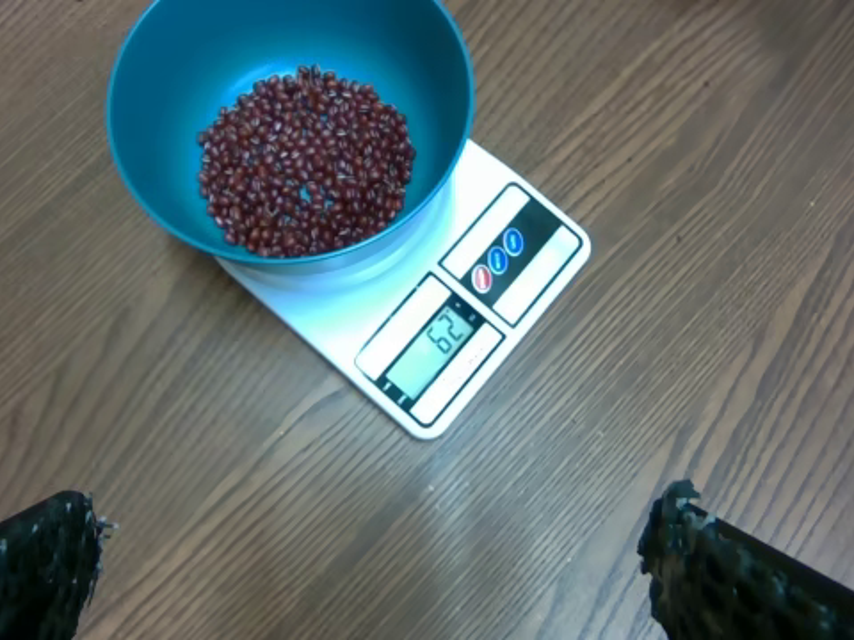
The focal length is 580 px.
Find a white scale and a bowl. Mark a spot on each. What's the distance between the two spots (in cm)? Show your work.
White scale: at (418, 317), depth ≈ 31.6 cm
Bowl: at (205, 47), depth ≈ 30.2 cm
Gap across the image ≈ 18.2 cm
Depth gap = 31.6 − 30.2 = 1.4 cm
Total distance = √(gap across the image² + depth gap²) = √(18.2² + 1.4²) = 18.3 cm
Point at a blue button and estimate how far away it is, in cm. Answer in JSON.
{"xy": [513, 239], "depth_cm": 32.7}
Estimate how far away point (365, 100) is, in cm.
32.2
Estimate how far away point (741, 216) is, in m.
0.346
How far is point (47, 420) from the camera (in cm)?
32.9
